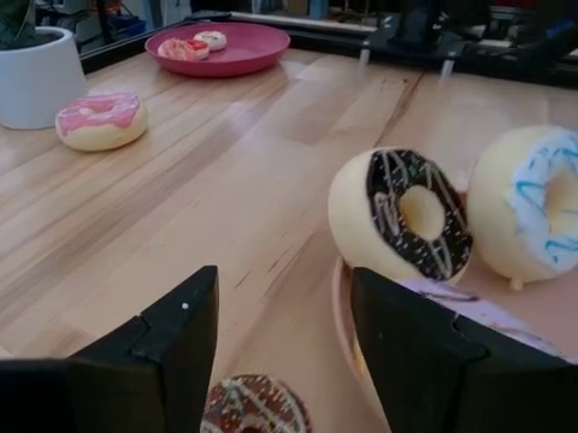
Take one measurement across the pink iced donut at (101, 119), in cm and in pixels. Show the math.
True span ~ 7.7 cm
Opposite edges: (57, 128), (145, 115)
Apparent span = sqrt((145 - 57)**2 + (128 - 115)**2) = 89 px
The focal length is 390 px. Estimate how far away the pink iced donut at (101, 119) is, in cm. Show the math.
Distance = focal length * true span / apparent span = 390 * 7.7 / 89 = 33.7 cm
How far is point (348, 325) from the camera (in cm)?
19.8
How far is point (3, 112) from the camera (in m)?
0.383
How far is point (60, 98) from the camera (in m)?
0.389
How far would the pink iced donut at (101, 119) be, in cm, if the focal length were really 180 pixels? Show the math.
Distance = focal length * true span / apparent span = 180 * 7.7 / 89 = 15.6 cm
